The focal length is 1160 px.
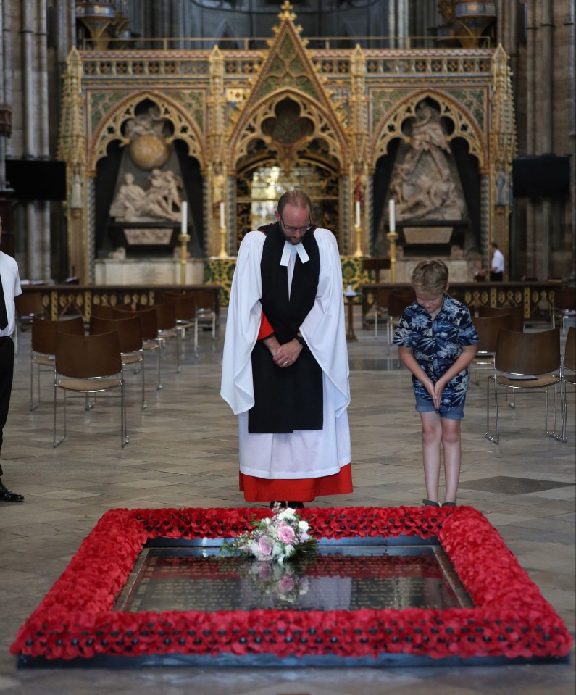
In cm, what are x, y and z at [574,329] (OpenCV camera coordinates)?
(226, -14, 916)

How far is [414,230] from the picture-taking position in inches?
1037

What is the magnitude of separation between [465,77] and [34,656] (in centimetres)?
2299

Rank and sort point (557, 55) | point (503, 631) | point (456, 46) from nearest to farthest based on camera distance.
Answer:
point (503, 631), point (557, 55), point (456, 46)

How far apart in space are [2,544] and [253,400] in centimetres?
152

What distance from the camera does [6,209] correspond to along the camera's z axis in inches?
832

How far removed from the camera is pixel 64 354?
9.30m

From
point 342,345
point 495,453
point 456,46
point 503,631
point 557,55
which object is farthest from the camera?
point 456,46

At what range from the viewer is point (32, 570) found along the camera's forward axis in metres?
5.52

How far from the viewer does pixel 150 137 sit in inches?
1015

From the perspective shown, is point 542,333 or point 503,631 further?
point 542,333

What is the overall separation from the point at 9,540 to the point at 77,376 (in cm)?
320

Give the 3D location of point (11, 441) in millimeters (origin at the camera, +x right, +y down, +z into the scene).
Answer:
(-2286, 778, 9562)

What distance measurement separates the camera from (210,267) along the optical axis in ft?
81.3

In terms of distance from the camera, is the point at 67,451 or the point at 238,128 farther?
the point at 238,128

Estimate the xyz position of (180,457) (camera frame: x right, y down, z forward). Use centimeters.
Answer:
(-81, 83, 873)

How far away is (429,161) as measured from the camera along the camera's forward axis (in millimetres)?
26312

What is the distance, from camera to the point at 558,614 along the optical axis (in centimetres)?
468

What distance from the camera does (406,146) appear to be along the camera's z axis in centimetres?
2641

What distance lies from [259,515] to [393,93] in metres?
21.0

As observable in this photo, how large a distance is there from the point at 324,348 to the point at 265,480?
2.57ft

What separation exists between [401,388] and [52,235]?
1664 centimetres

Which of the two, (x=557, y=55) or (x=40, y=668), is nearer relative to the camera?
(x=40, y=668)
